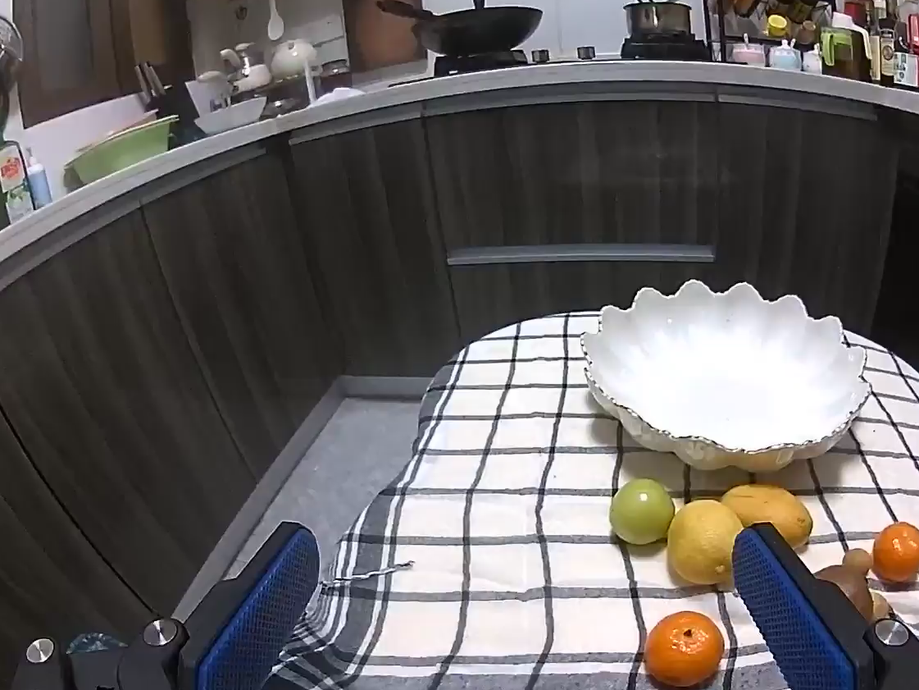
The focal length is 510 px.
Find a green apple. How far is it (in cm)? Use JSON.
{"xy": [640, 511], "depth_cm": 34.1}
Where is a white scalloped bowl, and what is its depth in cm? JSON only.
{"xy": [725, 372], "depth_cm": 52.2}
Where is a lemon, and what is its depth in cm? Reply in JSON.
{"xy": [702, 541], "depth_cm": 30.1}
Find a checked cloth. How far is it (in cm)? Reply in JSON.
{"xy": [499, 482], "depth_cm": 43.1}
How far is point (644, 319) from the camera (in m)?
0.554
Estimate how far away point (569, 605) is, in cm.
32.1
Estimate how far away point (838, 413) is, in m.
0.406
